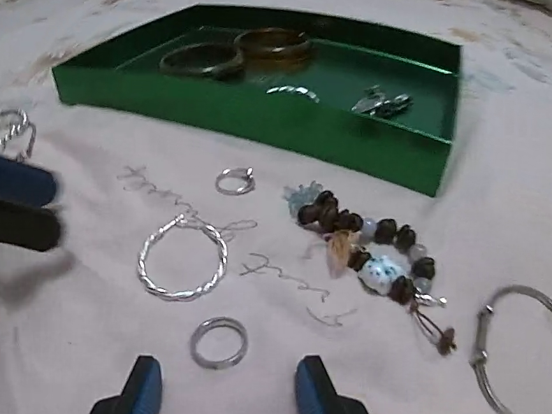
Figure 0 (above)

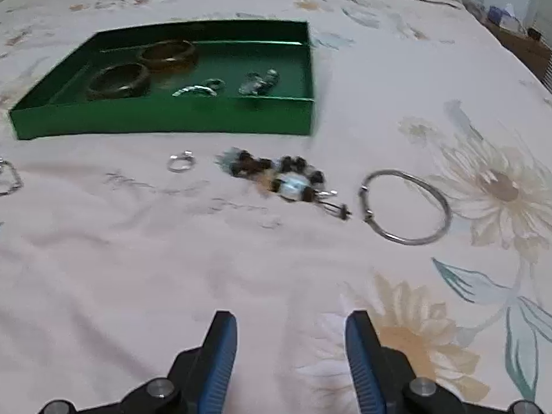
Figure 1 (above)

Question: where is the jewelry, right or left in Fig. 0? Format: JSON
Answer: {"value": "left"}

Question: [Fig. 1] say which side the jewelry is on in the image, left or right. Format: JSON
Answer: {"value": "right"}

